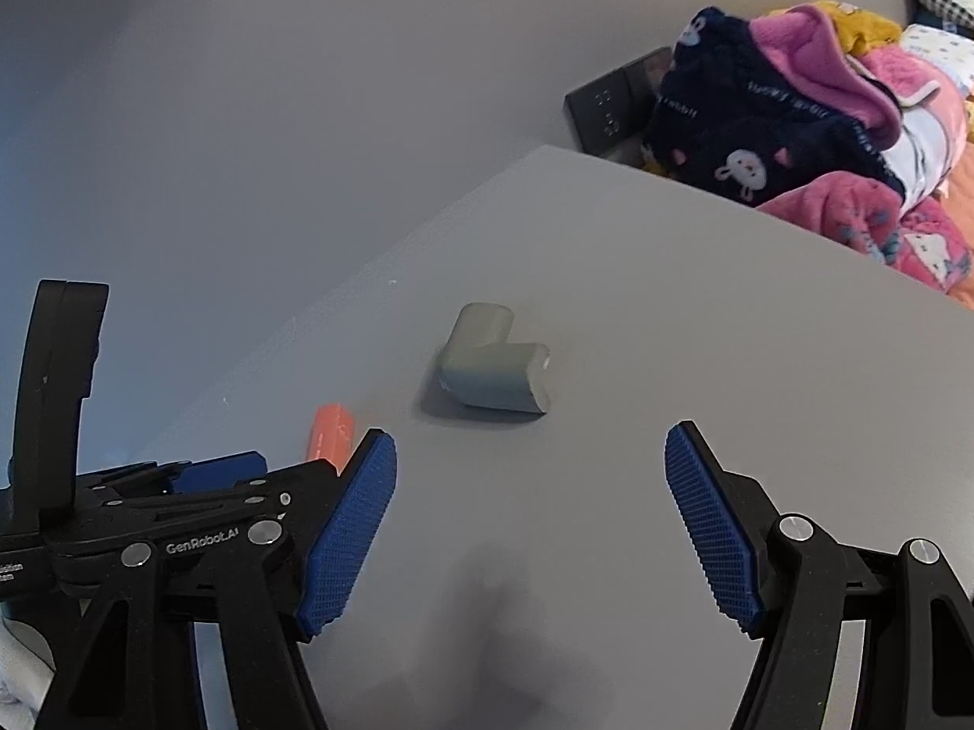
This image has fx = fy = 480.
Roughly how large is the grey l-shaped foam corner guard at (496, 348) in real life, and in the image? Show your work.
Real size ≈ 6.0 cm
Opposite edges: (491, 408), (501, 304)
Size in the image = √((501 - 491)² + (408 - 304)²) = 104 px
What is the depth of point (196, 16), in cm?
24.8
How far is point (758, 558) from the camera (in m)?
0.07
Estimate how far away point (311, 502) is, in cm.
8.5
